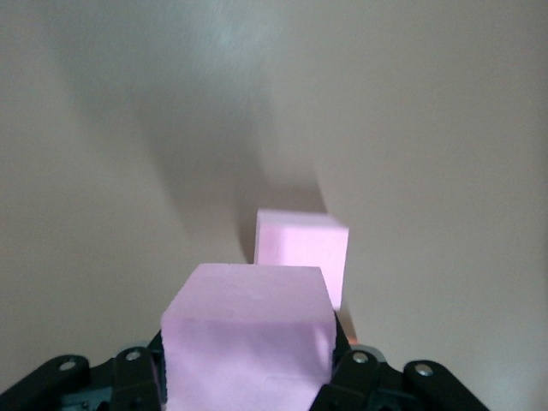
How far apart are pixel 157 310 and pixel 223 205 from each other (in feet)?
0.361

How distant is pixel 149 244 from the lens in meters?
0.281

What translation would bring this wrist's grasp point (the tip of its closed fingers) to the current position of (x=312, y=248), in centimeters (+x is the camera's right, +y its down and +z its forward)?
(3.5, -3.5, 6.9)

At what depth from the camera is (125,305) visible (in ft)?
0.945

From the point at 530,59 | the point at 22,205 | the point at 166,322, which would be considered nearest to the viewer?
the point at 166,322

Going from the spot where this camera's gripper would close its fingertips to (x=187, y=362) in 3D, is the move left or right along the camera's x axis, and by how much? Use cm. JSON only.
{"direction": "left", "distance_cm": 2.1}

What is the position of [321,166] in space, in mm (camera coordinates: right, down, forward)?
(38, -37, 285)

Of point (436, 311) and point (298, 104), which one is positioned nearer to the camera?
point (298, 104)

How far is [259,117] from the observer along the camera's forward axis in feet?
0.894

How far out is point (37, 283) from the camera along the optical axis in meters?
0.277

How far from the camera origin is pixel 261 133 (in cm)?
27.5

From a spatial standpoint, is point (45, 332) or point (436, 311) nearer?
point (45, 332)

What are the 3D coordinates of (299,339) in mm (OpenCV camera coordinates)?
(8, 46, 116)

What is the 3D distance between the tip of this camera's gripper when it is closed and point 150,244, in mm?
155

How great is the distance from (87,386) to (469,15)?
356 millimetres

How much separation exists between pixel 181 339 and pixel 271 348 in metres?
0.032

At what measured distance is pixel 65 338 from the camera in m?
0.287

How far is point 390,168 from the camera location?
292 mm

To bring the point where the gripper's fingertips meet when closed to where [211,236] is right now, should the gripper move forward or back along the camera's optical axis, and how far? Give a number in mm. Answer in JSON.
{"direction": "forward", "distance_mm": 121}

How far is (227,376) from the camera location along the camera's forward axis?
0.388 ft

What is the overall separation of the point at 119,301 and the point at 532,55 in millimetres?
419

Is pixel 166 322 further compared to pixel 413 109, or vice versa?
pixel 413 109

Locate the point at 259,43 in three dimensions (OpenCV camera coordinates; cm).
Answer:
(-1.4, -13.1, 26.2)

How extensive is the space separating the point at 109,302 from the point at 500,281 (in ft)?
1.202

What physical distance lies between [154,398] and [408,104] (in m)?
0.283

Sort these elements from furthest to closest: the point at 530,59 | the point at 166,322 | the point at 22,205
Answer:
the point at 530,59
the point at 22,205
the point at 166,322

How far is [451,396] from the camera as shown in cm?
9.3
